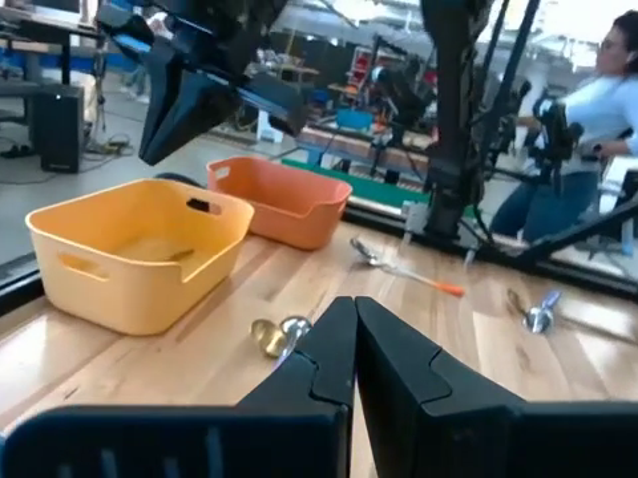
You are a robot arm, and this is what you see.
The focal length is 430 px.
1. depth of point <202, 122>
33.9 cm
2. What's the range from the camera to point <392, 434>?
7.2 cm
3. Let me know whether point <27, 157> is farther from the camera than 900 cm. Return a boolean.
false
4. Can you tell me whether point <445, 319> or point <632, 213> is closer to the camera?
point <445, 319>
